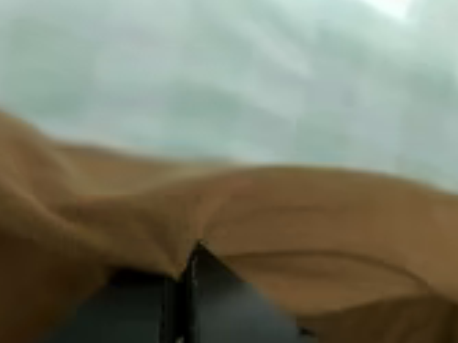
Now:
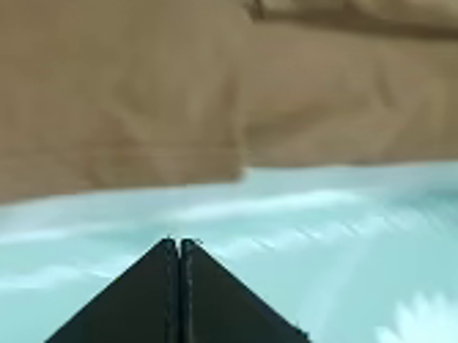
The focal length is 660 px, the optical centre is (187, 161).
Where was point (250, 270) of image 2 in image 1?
out of view
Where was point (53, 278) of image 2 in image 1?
out of view
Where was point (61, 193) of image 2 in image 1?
out of view
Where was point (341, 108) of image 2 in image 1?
out of view
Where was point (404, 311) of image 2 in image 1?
out of view
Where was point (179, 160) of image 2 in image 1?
out of view
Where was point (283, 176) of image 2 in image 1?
out of view
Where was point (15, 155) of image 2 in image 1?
out of view
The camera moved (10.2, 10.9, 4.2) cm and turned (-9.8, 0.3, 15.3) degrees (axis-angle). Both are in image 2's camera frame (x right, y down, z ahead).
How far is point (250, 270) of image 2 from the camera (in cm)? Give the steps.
In image 1: out of view, so can't triangulate
Estimated depth: about 36.0 cm
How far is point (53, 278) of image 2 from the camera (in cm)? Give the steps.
In image 1: out of view, so can't triangulate
Estimated depth: about 30.0 cm
